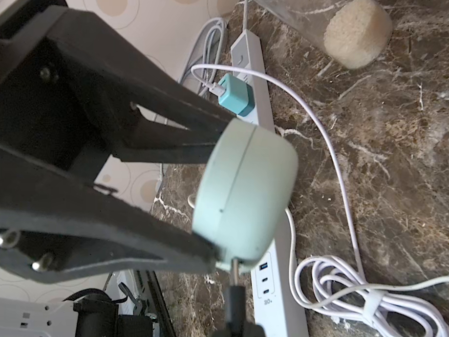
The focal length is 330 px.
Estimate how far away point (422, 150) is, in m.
0.28
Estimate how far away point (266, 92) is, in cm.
47.8
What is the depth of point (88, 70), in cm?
12.1
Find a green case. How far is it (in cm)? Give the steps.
Position in the image: (244, 196)
Endpoints: (200, 181), (283, 212)
Span in the image = √((283 - 200)² + (212 - 181)²) = 89 px
Real span ≈ 2.5 cm
Depth = focal length × real span / span in the image = 330 × 2.5 / 89 = 9.3 cm
